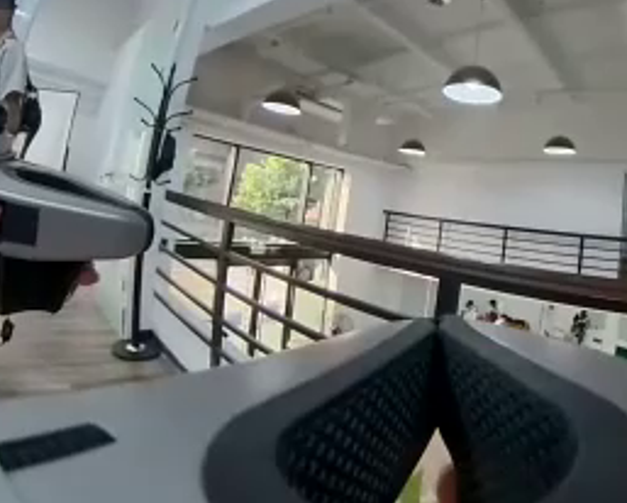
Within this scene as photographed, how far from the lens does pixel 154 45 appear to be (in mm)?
2301

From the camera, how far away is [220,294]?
6.785ft

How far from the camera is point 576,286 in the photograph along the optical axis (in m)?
0.762

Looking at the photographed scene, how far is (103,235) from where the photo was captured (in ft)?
0.642

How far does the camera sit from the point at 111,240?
19.9cm

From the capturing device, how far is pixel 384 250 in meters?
1.257

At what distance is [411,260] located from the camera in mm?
1152
